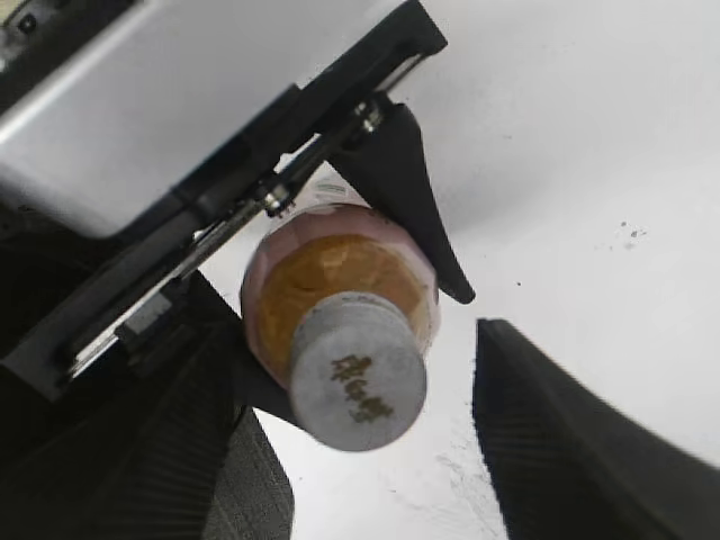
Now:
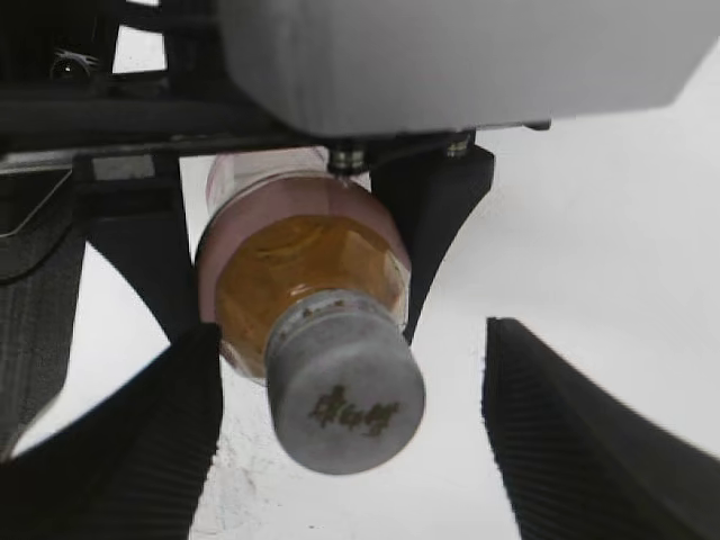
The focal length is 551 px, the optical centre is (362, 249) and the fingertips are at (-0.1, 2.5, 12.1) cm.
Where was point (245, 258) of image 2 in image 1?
[263, 318]
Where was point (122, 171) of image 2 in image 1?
[148, 317]
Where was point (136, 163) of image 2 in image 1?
[154, 304]
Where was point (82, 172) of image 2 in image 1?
[126, 335]
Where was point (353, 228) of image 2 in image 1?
[324, 243]
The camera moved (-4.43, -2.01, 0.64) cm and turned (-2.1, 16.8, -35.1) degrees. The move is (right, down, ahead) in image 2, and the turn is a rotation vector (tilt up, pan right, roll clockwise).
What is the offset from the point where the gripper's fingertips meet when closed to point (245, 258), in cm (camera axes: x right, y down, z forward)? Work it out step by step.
Match in image 1: (263, 318)
Lens distortion: small
With the camera's turn undone = (263, 318) rotated by (2.1, -16.8, 35.1) degrees = (73, 176)
Disparity in x = 73 − 245 = -172 px
Pixels from centre = 73 − 362 = -289 px
Depth = (focal length × move right − pixels from centre × move ahead) ÷ disparity = (551 × (-4.43) − (-289) × 0.64) ÷ (-172) = (-2440.93 − (-184.96)) ÷ (-172) = -2255.97 ÷ (-172) = 13.1 cm
Right of the camera = (x − centre x) × depth ÷ focal length = (245 − 362) × 13.1 ÷ 551 = -2.8 cm
Down from the camera = (y − centre y) × depth ÷ focal length = (258 − 249) × 13.1 ÷ 551 = 0.2 cm
From the fingertips = (right, down, depth) − fingertips = (-2.8, 0.2, 13.1) − (-0.1, 2.5, 12.1) = (-2.7, -2.3, 1.0) cm
If I closed now, would that point be between the fingertips? no
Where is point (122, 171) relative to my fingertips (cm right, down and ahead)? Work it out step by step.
Match in image 1: (148, 317)
Lens distortion: small
With the camera's turn undone = (148, 317) rotated by (2.1, -16.8, 35.1) degrees = (-52, 94)
Disparity in x = -52 − 122 = -174 px
Pixels from centre = -52 − 362 = -414 px
Depth = (focal length × move right − pixels from centre × move ahead) ÷ disparity = (551 × (-4.43) − (-414) × 0.64) ÷ (-174) = (-2440.93 − (-264.96)) ÷ (-174) = -2175.97 ÷ (-174) = 12.5 cm
Right of the camera = (x − centre x) × depth ÷ focal length = (122 − 362) × 12.5 ÷ 551 = -5.4 cm
Down from the camera = (y − centre y) × depth ÷ focal length = (171 − 249) × 12.5 ÷ 551 = -1.8 cm
From the fingertips = (right, down, depth) − fingertips = (-5.4, -1.8, 12.5) − (-0.1, 2.5, 12.1) = (-5.3, -4.3, 0.4) cm
If I closed now, would that point be between the fingertips? no
